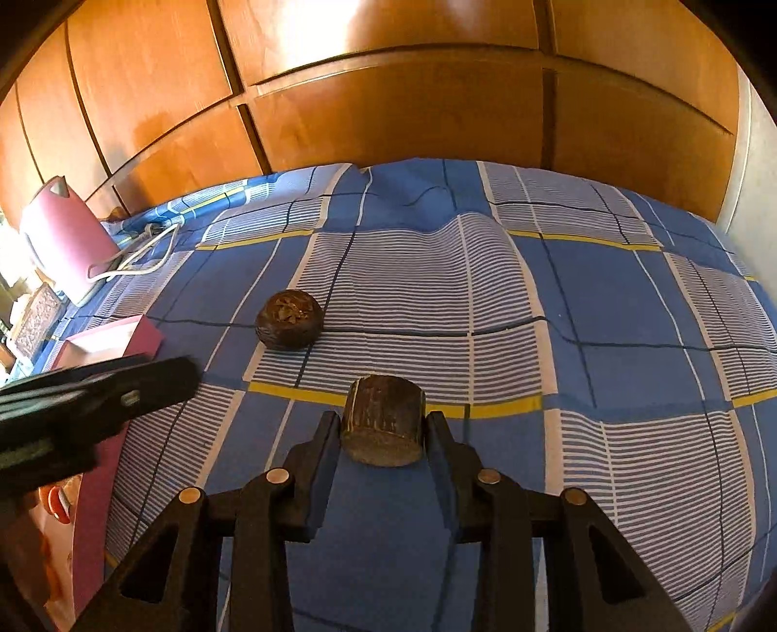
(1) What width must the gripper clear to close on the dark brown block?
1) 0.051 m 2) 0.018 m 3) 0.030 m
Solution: 3
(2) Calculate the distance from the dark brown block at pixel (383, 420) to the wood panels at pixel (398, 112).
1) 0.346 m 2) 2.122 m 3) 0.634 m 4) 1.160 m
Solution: 1
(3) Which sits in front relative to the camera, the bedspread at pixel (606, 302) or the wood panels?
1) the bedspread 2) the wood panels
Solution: 1
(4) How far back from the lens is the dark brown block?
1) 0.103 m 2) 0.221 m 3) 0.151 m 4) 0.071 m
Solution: 1
